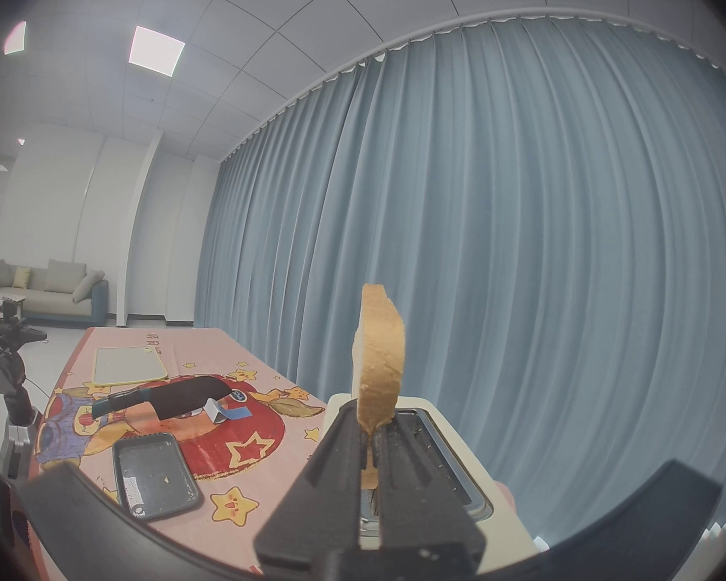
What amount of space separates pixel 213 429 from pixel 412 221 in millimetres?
963

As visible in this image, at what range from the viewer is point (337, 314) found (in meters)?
1.148

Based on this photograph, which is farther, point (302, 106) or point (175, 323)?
point (175, 323)

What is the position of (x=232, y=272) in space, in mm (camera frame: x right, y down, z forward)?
(-1387, -186, 2140)

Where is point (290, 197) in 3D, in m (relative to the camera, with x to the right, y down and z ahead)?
(-0.538, -0.686, 1.520)

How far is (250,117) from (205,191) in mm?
1599

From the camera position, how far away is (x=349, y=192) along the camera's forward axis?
1.217 metres

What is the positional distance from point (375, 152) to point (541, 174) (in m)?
0.850

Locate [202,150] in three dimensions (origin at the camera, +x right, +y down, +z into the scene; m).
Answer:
(-2.563, -2.215, 2.656)

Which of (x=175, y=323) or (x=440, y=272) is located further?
(x=175, y=323)

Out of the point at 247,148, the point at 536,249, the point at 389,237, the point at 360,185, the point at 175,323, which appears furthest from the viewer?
the point at 175,323

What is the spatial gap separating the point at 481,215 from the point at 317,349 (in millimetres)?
1068

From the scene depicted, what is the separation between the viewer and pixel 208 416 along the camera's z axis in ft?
1.100

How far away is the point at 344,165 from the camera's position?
120.5 centimetres

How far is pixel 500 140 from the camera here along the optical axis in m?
0.712

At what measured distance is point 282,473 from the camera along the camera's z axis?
10.06 inches

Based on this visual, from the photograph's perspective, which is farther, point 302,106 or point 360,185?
point 302,106

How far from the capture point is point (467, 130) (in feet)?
2.529

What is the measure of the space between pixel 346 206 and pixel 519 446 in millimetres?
1407

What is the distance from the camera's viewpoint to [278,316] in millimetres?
1498

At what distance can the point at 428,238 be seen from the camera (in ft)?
2.880

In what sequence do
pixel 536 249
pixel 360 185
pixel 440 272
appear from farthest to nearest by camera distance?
pixel 360 185
pixel 440 272
pixel 536 249

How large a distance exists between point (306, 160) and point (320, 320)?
1188 mm
